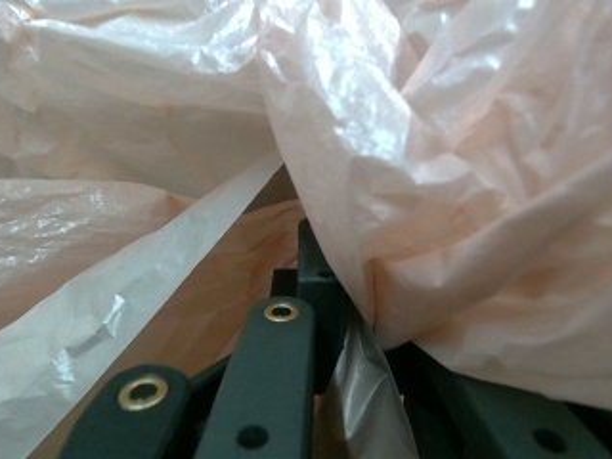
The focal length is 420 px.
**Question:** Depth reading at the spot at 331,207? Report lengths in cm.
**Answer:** Its depth is about 7.1 cm.

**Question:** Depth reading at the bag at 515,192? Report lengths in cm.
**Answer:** Its depth is about 5.6 cm.

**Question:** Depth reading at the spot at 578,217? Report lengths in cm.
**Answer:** Its depth is about 5.1 cm.

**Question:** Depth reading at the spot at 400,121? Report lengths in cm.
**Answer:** Its depth is about 6.6 cm.

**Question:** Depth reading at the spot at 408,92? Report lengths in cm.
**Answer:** Its depth is about 7.0 cm.

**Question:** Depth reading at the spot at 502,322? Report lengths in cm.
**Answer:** Its depth is about 5.8 cm.

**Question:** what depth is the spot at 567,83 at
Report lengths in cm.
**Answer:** 5.4 cm.

